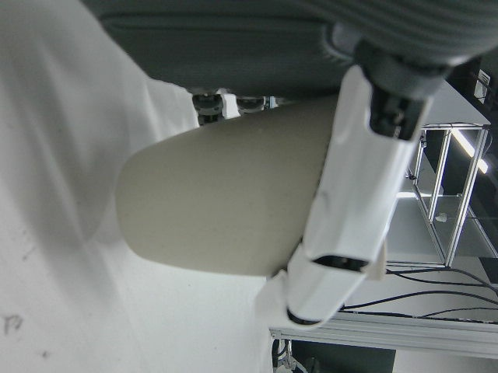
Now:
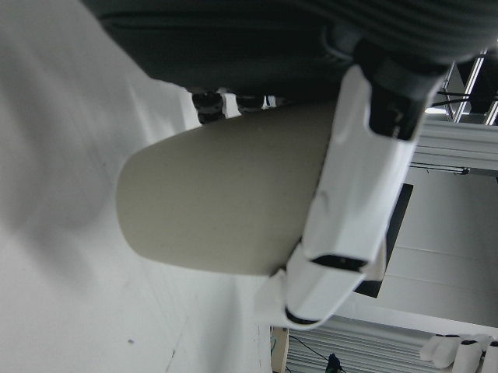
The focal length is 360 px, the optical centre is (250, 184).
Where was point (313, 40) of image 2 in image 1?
on the gripper
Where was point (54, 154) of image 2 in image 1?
out of view
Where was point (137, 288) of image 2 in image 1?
out of view
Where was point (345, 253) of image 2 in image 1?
moved
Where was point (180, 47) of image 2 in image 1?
on the gripper
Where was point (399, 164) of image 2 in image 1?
on the gripper
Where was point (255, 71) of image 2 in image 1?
on the gripper
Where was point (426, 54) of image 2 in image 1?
on the gripper
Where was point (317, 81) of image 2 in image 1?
on the gripper
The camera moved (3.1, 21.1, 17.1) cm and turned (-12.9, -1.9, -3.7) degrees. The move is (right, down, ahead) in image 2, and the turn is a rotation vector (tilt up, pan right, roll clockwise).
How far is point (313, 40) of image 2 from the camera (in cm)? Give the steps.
Same point in image 1: it moves with the camera, so can't triangulate
Depth by eye ≈ 7.3 cm
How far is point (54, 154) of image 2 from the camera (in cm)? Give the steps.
Same point in image 1: out of view, so can't triangulate
Depth by eye ≈ 16.7 cm
